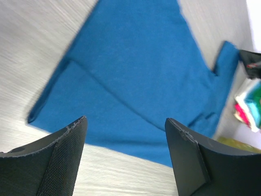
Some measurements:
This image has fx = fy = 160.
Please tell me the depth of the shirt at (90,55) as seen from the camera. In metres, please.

Approximately 0.250 m

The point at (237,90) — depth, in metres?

Approximately 0.671 m

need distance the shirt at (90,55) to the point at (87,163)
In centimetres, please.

Approximately 20.4 cm

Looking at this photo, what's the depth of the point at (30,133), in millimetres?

Approximately 231 mm

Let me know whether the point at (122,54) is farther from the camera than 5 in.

Yes

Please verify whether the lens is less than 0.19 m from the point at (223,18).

No

